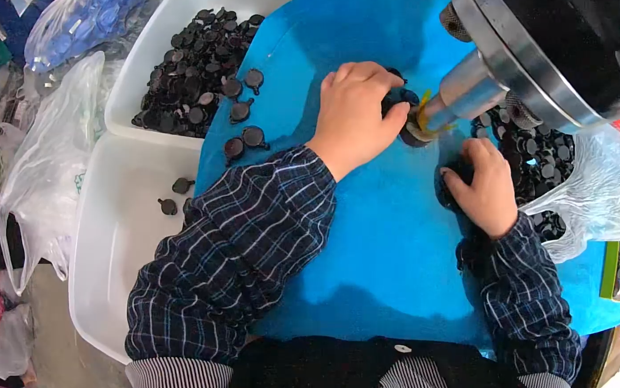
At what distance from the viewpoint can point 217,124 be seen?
32.1cm

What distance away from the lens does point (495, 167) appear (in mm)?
257

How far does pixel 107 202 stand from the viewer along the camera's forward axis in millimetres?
387

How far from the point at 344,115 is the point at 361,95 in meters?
0.026

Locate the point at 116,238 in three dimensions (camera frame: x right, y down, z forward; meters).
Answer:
(-0.342, 0.071, 0.383)

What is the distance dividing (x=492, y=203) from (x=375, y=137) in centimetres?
15.0

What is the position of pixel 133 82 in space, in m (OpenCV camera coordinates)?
(-0.301, -0.186, 0.355)

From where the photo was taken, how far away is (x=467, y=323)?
0.916ft

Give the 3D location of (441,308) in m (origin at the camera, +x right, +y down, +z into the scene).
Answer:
(0.160, 0.141, 0.286)

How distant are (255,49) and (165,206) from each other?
266 millimetres

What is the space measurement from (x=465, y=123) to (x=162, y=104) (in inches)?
18.48

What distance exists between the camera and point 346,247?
29.5 cm

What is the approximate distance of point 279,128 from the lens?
1.059ft

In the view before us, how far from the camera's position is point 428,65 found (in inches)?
12.67

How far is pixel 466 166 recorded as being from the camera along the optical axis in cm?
29.0

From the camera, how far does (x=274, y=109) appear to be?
0.325 m
